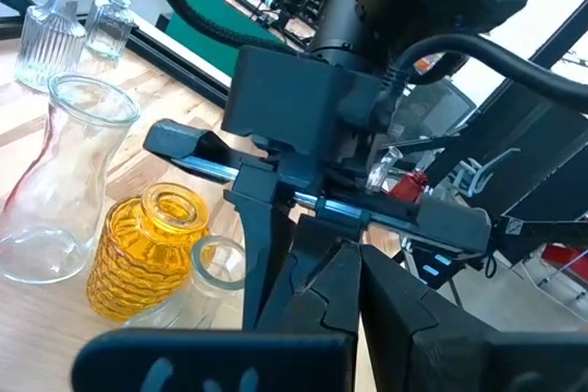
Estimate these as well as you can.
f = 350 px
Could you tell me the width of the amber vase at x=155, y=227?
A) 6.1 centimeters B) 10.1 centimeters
A
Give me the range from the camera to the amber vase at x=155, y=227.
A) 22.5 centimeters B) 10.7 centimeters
A
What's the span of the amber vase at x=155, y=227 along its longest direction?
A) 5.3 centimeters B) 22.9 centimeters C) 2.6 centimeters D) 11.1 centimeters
D
